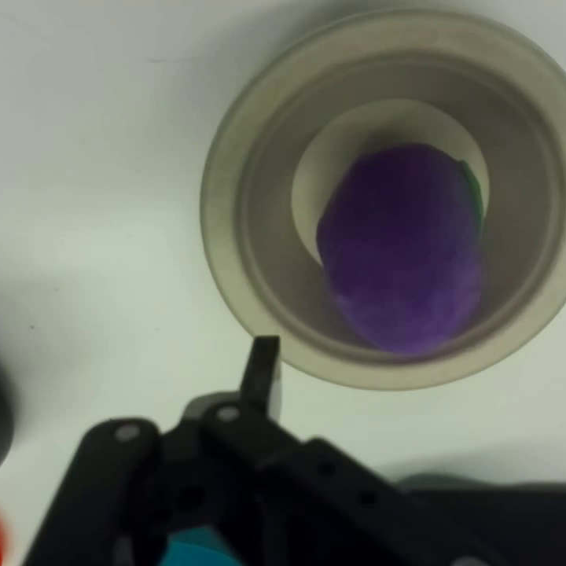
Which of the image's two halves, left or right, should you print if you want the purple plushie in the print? right
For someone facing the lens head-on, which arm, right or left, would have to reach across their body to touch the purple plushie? right
